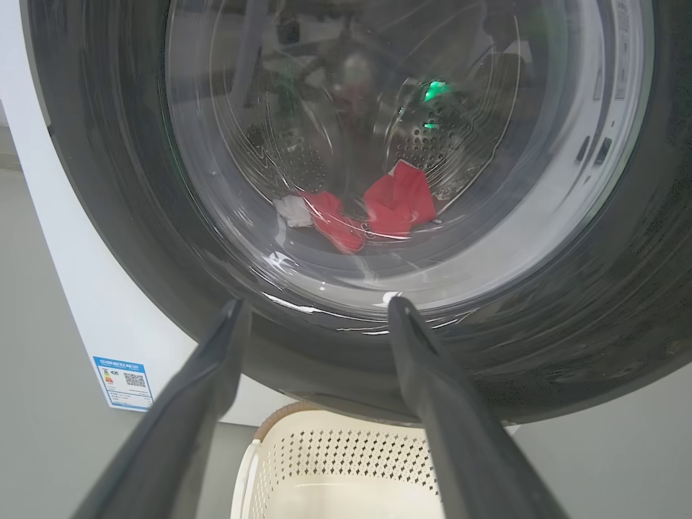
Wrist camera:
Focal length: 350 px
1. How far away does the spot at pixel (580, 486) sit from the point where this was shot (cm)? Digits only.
53.9
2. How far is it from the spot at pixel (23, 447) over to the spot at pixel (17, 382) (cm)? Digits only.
12.1
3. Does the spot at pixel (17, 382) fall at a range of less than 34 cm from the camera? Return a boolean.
False
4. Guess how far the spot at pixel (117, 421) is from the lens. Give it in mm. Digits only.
492
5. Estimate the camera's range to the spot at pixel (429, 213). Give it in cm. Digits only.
37.8
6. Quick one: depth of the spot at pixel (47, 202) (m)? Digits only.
0.300
